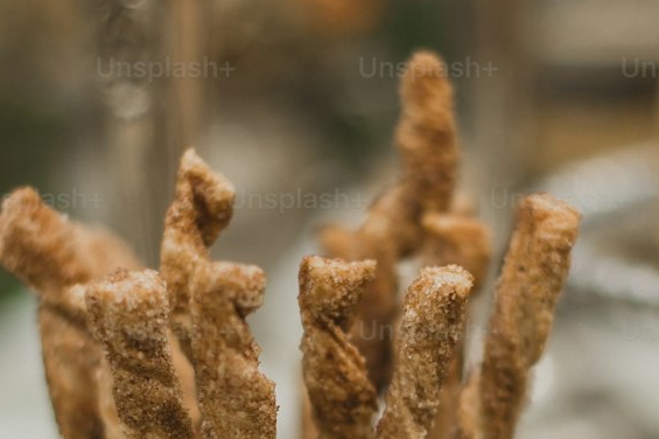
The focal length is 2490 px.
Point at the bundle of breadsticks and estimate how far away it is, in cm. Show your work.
Pixel: (357, 375)
Edge pixels: (58, 417), (546, 333)
Apparent span = √((546 - 58)² + (417 - 333)²) = 495 px
Actual span ≈ 10.2 cm
Distance from the camera = focal length × actual span / apparent span = 2490 × 10.2 / 495 = 51.3 cm
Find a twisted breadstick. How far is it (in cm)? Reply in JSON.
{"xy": [495, 390], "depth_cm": 52.9}
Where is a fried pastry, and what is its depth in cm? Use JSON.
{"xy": [331, 427], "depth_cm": 51.2}
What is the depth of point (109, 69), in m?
0.639
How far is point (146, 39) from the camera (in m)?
0.635
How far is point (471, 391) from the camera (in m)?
0.528
